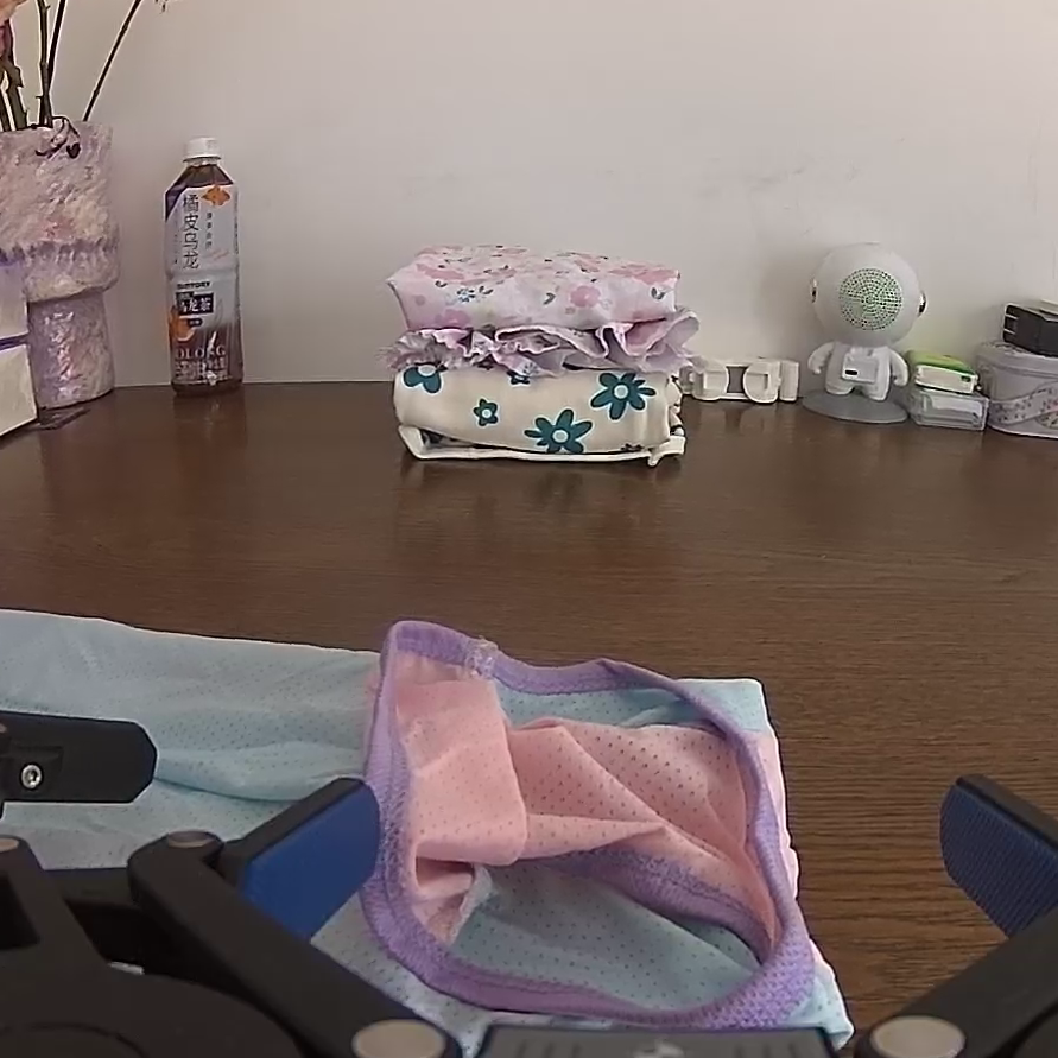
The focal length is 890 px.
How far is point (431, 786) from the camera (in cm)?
18.2
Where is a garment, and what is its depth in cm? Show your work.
Pixel: (481, 411)
Opposite edges: (396, 410), (680, 417)
Size in the image = sqrt((680 - 396)**2 + (417 - 410)**2) = 284 px
True size ~ 16.3 cm
Depth = focal length * true size / size in the image = 890 * 16.3 / 284 = 51.1 cm
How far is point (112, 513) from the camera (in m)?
0.411
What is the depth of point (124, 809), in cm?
19.3
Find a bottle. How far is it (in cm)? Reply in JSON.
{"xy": [203, 202], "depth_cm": 58.8}
